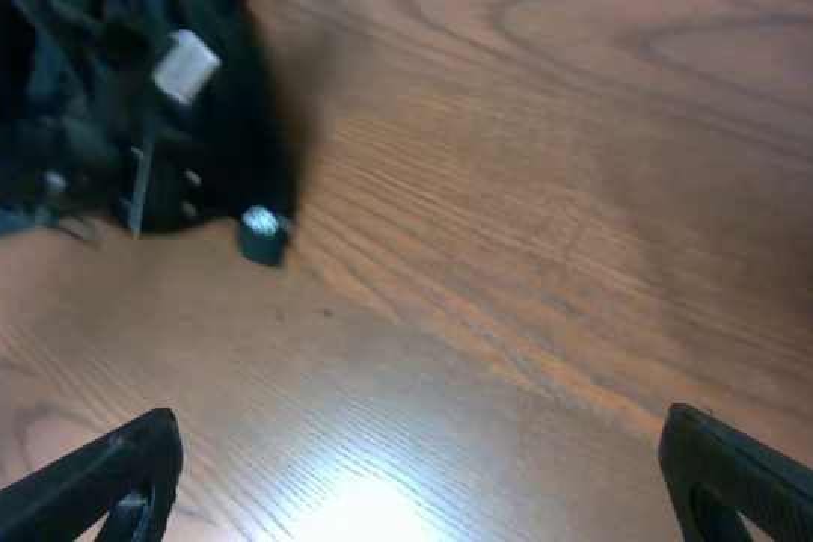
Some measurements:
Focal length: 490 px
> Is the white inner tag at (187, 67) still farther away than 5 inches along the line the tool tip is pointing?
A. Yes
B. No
A
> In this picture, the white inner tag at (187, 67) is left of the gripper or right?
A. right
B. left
B
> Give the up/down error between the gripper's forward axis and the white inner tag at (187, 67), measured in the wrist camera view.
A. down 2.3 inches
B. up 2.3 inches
B
